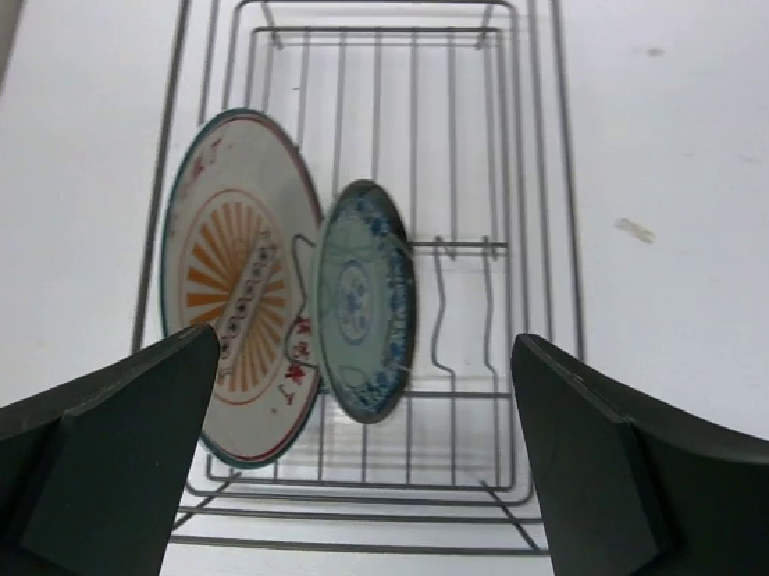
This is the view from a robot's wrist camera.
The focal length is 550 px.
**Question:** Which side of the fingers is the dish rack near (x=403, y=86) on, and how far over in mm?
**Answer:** right: 20

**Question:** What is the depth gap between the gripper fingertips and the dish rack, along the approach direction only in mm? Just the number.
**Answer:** 340

